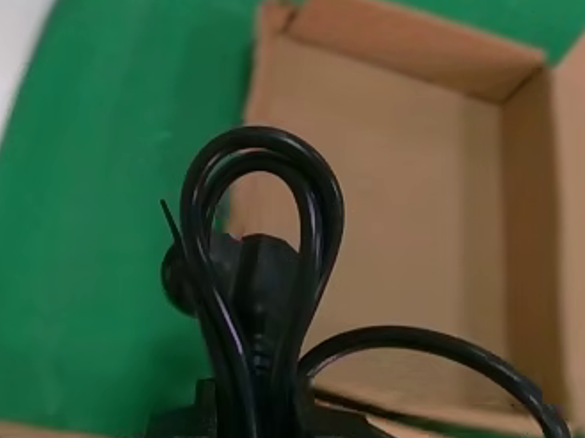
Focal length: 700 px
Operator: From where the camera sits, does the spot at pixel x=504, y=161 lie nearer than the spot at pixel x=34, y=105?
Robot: no
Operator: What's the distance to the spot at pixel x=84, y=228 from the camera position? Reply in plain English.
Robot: The depth of the spot at pixel x=84, y=228 is 404 millimetres.
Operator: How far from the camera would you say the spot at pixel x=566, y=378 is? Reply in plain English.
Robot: The estimated depth of the spot at pixel x=566, y=378 from the camera is 426 millimetres.
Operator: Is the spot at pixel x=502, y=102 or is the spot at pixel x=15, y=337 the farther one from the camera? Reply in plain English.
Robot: Of the spot at pixel x=502, y=102 and the spot at pixel x=15, y=337, the more distant from the viewpoint is the spot at pixel x=502, y=102.
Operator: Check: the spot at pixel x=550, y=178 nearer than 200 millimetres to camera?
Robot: no
